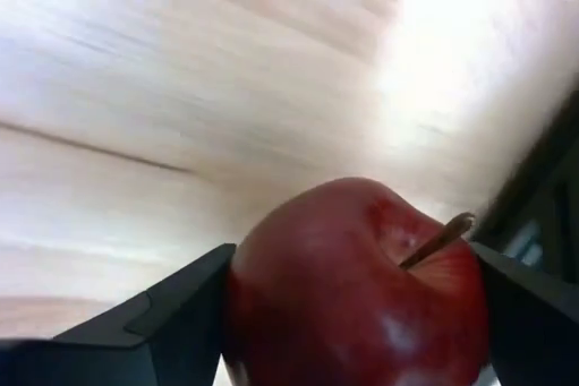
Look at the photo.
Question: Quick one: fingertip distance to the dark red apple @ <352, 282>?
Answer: 3.7 cm.

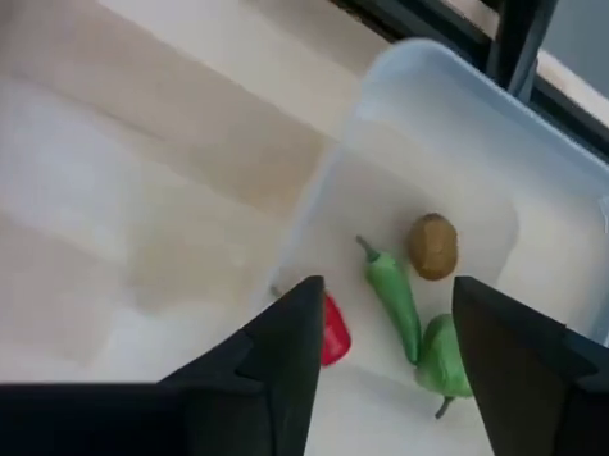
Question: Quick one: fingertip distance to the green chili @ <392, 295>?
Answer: 7.8 cm.

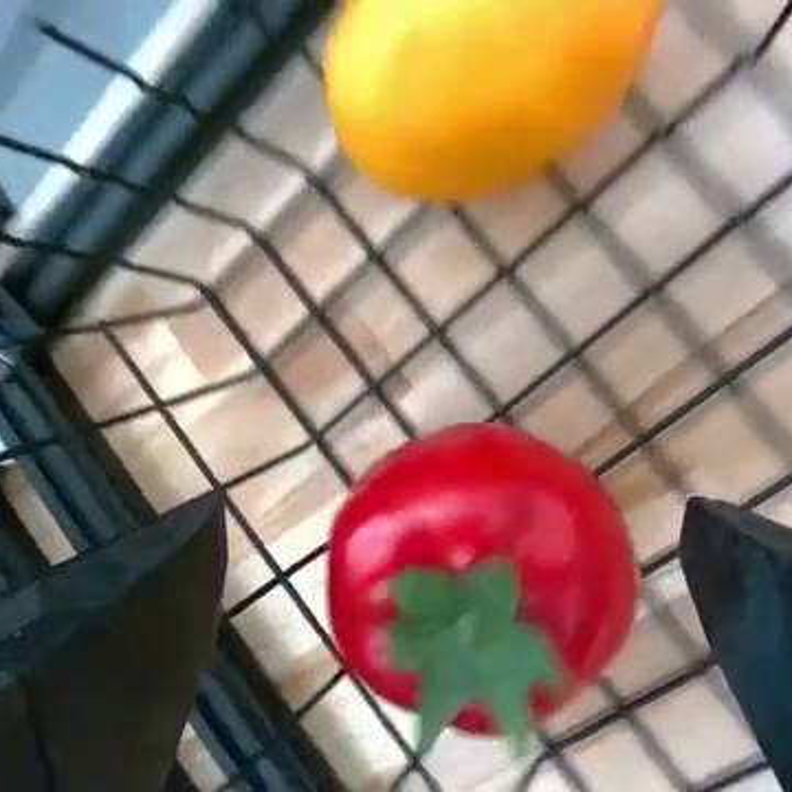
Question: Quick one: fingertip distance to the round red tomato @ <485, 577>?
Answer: 3.4 cm.

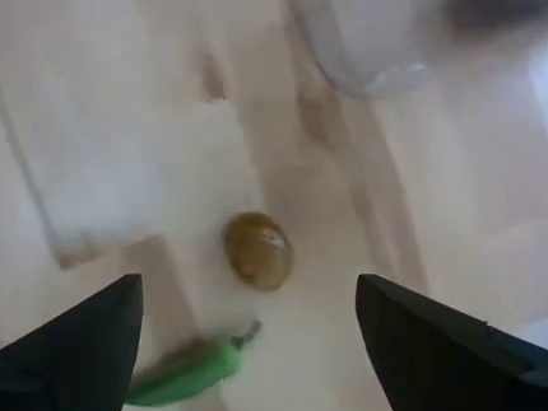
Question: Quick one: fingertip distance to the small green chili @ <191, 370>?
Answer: 6.8 cm.

